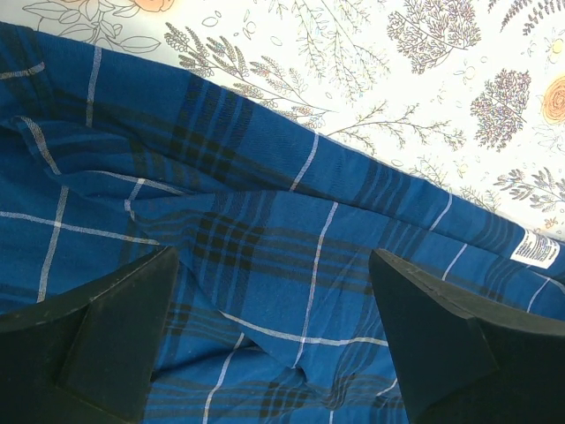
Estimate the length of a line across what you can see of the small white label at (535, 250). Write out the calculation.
True size ≈ 2.7 cm
Edges: (530, 265), (541, 238)
Size in pixels = √((541 − 530)² + (265 − 238)²) = 29 px
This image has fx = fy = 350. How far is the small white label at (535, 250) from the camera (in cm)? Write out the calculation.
Depth = focal length × true size / size in pixels = 350 × 2.7 / 29 = 32.6 cm
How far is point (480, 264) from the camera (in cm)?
29.3
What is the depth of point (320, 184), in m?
0.229
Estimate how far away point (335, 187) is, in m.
0.232
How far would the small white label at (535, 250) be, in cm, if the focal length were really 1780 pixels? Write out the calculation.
Depth = focal length × true size / size in pixels = 1780 × 2.7 / 29 = 165.7 cm
